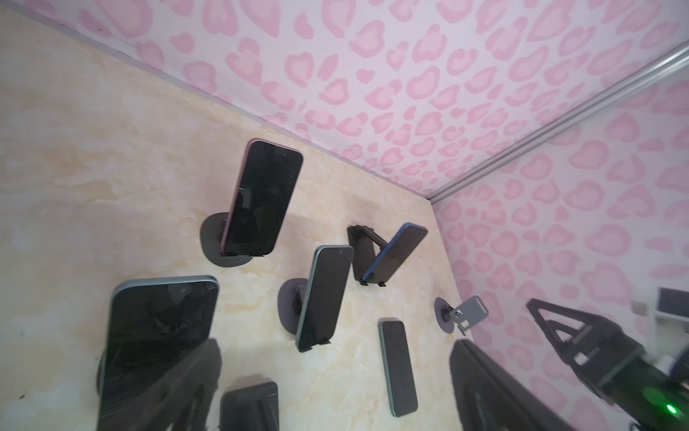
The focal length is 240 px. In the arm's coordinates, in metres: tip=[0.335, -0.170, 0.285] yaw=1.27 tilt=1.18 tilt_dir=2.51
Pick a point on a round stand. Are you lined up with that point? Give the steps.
Round stand: at (288, 304)
Going straight down, the gripper lands at: (182, 381)
Gap right in the picture ≈ 0.120 m
Gap up in the picture ≈ 0.098 m
Picture right, in the arm's axes = (cos(yaw), sin(yaw)) = (cos(1.27), sin(1.27)) = (0.296, 0.955)
Picture up, in the arm's axes = (-sin(yaw), cos(yaw)) = (-0.955, 0.296)
Move = gap right × picture right + gap up × picture up = 0.120 × (0.296, 0.955) + 0.098 × (-0.955, 0.296) = (-0.058, 0.144) m
Goal = tip + move = (0.335, -0.170) + (-0.058, 0.144) = (0.277, -0.026) m
Length of the move = √((-0.058)² + 0.144²) = 0.155 m
Lined up (within 0.02 m)? 0.155 ≥ 0.02, so no
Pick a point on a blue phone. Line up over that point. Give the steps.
Blue phone: at (393, 255)
Going straight down, the gripper lands at: (182, 381)
Gap right in the picture ≈ 0.283 m
Gap up in the picture ≈ 0.189 m
Picture right, in the arm's axes = (cos(yaw), sin(yaw)) = (cos(1.27), sin(1.27)) = (0.296, 0.955)
Picture up, in the arm's axes = (-sin(yaw), cos(yaw)) = (-0.955, 0.296)
Move = gap right × picture right + gap up × picture up = 0.283 × (0.296, 0.955) + 0.189 × (-0.955, 0.296) = (-0.097, 0.326) m
Goal = tip + move = (0.335, -0.170) + (-0.097, 0.326) = (0.238, 0.156) m
Length of the move = √((-0.097)² + 0.326²) = 0.340 m
Already lined up (within 0.02 m)? 0.340 ≥ 0.02, so no
